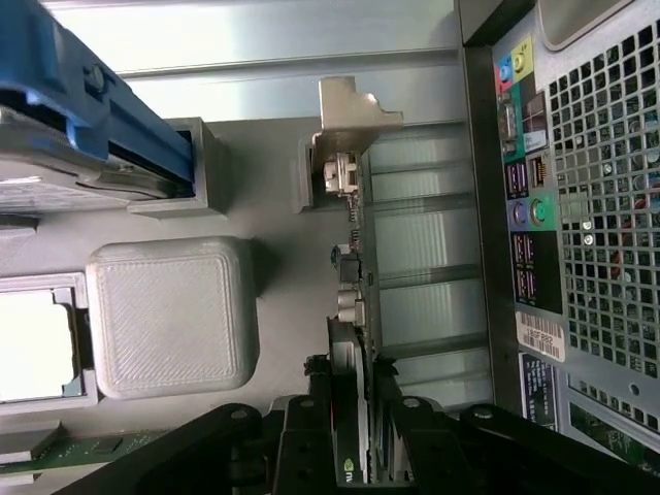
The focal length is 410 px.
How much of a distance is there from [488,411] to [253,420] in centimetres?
5.9

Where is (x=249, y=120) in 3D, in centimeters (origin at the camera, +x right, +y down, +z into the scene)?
(-4.1, -6.9, 21.0)

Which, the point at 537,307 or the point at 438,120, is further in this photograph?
the point at 438,120

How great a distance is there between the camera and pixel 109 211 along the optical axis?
0.677 ft

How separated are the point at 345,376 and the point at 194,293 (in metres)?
0.080

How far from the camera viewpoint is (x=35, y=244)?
0.204 metres

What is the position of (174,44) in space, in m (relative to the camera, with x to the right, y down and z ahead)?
(-0.080, -0.108, 0.208)

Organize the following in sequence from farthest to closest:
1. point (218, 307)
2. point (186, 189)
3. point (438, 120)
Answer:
point (438, 120)
point (186, 189)
point (218, 307)

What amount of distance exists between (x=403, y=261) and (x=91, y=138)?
167mm

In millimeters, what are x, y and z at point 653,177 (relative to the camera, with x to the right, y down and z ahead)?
(101, -23, 125)

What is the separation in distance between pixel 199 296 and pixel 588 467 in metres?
0.081

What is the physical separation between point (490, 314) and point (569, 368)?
47mm

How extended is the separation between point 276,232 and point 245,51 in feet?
0.316

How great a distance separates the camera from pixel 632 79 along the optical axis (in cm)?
12.7

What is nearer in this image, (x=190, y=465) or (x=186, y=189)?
(x=190, y=465)

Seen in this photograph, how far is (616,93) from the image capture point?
0.441 feet

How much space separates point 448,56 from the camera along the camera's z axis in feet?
0.712

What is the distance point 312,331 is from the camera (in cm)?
21.6

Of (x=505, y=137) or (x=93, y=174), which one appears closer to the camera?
(x=93, y=174)

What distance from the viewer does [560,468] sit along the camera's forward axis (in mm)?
80

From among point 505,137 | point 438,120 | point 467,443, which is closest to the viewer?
point 467,443

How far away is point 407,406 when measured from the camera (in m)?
0.107

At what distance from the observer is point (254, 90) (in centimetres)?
21.2
